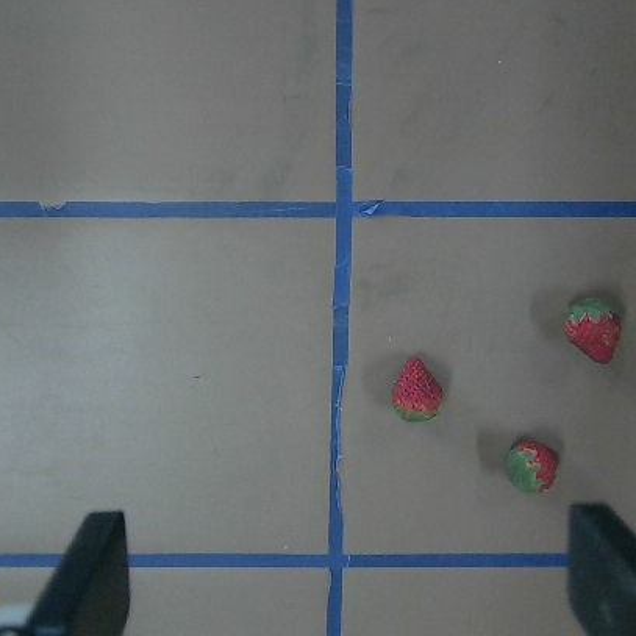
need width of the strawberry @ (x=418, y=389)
Somewhere near 1.2 inches.
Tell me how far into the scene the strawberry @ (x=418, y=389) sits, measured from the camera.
About 17.6 inches from the camera.
